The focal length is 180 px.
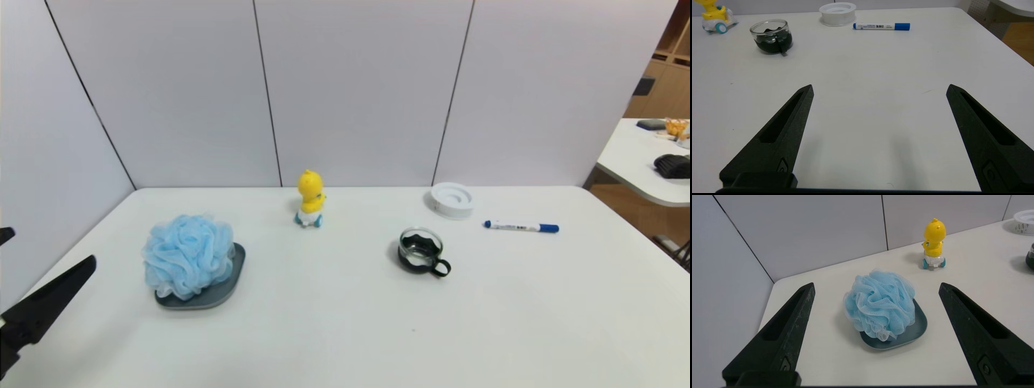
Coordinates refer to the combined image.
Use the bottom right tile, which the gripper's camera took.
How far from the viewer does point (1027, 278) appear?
38.3cm

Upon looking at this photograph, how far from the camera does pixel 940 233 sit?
0.419 metres

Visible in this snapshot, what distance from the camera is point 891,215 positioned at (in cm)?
52.2

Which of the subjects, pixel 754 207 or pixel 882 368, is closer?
pixel 882 368

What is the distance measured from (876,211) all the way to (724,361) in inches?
19.83

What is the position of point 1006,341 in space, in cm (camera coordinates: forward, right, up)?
(7.3, 6.1, -2.1)

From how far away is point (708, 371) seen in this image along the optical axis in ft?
0.940

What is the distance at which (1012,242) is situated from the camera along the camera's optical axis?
1.597 ft

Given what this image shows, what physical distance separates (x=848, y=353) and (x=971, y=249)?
44.6cm

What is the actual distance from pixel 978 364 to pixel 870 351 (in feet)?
0.877

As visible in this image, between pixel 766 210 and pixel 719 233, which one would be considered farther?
pixel 766 210

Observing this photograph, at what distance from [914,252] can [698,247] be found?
20.72 inches

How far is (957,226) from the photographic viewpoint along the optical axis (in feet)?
1.909

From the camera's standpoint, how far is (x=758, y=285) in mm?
505

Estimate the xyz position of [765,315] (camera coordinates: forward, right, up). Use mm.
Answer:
(476, -268, -64)

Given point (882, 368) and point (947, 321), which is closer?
point (882, 368)

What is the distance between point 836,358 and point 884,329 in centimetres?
12.0

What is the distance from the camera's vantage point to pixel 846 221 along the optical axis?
51.2 centimetres

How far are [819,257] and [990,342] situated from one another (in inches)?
21.68

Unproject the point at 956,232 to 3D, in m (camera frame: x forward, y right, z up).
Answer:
(0.592, 0.316, 0.198)

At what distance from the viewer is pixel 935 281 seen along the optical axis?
1.429 ft

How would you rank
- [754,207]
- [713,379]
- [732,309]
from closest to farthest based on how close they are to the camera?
[713,379] < [732,309] < [754,207]

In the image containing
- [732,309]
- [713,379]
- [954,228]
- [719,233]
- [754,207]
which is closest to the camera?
[713,379]
